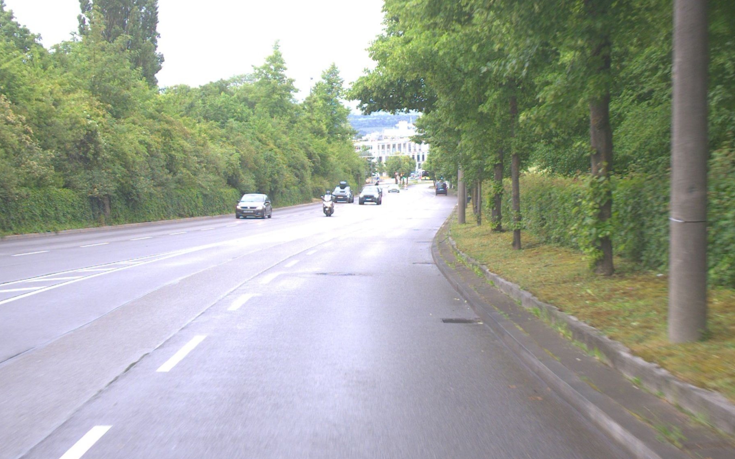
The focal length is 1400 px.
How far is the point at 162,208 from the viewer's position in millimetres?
64811

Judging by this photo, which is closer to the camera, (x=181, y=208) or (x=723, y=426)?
(x=723, y=426)

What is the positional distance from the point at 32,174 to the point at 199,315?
31.5m

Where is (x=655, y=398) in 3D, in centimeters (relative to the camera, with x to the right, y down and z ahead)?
(196, 114, 950)

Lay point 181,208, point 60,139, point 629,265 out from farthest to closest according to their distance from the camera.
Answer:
point 181,208 → point 60,139 → point 629,265

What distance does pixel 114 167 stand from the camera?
56.7 metres

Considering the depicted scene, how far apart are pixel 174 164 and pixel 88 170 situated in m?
17.8

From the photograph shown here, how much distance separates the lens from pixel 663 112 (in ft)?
96.4

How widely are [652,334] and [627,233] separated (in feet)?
28.7

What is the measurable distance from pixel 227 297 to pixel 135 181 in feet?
130

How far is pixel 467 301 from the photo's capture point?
20666 mm

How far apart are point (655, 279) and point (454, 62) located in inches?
439

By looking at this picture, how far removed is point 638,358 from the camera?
10644 mm

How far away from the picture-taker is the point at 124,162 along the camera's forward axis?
2276 inches

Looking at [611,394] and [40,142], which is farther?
[40,142]

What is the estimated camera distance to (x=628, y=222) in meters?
18.1

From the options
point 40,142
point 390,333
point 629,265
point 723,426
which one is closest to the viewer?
point 723,426

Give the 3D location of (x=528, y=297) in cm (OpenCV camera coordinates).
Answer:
(205, 86, 1785)

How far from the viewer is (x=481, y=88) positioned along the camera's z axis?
87.5 ft

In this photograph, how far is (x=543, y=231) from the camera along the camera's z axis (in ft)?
101

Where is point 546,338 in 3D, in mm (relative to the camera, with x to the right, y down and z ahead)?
(1752, 1063, 13674)

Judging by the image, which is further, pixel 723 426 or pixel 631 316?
pixel 631 316

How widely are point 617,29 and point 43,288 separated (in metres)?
10.6
